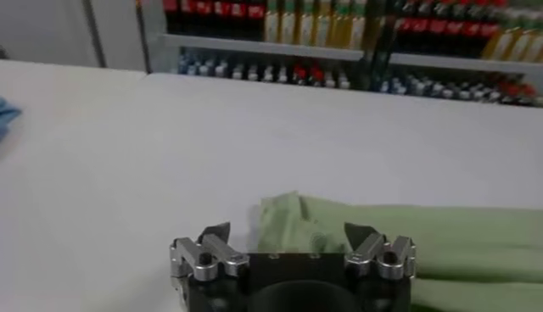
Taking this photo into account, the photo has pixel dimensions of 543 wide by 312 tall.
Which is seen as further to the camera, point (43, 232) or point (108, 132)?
point (108, 132)

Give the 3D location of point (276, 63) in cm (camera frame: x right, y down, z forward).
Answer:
(1.5, -48.7, 144.0)

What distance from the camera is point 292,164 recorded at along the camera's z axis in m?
0.367

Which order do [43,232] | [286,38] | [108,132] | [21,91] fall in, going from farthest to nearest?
1. [286,38]
2. [21,91]
3. [108,132]
4. [43,232]

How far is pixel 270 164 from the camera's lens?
0.363 m

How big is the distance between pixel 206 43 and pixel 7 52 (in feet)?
5.644

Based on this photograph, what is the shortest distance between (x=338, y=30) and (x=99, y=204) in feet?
3.849

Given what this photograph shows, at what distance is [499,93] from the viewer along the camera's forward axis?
1.299 metres

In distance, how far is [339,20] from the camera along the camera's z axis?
1166 millimetres

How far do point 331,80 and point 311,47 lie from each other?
199 millimetres

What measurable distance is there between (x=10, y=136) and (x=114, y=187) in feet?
0.618

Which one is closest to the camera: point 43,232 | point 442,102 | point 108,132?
point 43,232

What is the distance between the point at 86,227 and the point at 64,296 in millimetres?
67

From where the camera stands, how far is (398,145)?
42.5 centimetres

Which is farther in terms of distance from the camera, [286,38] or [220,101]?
[286,38]

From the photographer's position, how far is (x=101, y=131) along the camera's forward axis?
0.390m

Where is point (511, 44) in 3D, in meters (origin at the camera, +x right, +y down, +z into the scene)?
(1.020, -0.483, 1.180)

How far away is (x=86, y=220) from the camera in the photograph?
10.51 inches

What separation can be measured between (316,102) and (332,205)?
27.0cm

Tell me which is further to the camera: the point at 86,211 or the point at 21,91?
the point at 21,91

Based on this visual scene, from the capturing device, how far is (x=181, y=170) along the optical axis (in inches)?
13.30

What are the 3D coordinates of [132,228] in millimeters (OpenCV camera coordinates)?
(-134, 68, 264)

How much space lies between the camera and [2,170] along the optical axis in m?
0.306
